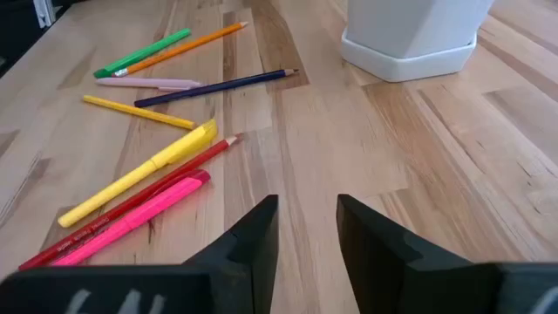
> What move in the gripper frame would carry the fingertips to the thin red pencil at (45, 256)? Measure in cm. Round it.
Shift 17 cm left, 7 cm down and 5 cm forward.
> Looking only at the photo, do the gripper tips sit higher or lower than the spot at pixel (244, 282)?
In the photo, the gripper tips appear higher than the spot at pixel (244, 282).
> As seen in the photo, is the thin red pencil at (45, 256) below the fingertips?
Yes.
